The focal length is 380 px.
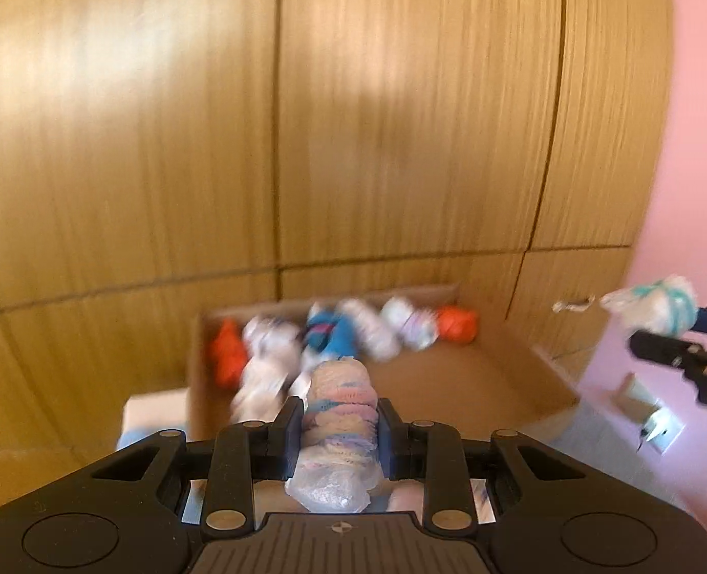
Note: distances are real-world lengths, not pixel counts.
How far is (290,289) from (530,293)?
1.210 ft

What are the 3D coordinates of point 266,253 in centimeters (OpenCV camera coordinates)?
(-8.8, -3.5, 38.2)

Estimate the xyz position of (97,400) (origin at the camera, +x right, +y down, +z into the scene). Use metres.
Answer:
(-0.323, 0.137, 0.385)

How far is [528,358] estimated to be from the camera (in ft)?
1.16

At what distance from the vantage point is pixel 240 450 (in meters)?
0.08

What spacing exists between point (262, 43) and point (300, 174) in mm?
134

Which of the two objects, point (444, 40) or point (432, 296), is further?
point (432, 296)

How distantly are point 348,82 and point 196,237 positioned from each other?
20.8 cm

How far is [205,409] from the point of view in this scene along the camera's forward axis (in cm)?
28.1

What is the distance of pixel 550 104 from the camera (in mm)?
393

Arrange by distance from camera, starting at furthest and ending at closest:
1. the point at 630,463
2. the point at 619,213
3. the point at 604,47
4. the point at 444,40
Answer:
the point at 619,213 > the point at 604,47 > the point at 444,40 > the point at 630,463

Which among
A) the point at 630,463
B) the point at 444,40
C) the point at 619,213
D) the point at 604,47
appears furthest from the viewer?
the point at 619,213

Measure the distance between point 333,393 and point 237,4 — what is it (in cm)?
32.4

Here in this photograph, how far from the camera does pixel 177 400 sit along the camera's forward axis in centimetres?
32.6

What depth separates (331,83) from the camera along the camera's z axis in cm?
31.7

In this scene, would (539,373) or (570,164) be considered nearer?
(539,373)

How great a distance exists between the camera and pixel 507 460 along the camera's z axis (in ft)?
0.25

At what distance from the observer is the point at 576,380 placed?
754 mm

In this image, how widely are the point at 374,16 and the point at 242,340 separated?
1.128 ft

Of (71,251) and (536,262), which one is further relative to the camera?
(536,262)

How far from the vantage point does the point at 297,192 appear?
36.1 cm

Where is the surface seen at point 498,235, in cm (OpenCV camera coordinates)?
(18.8, -6.9, 46.8)

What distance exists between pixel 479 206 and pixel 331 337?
0.24m
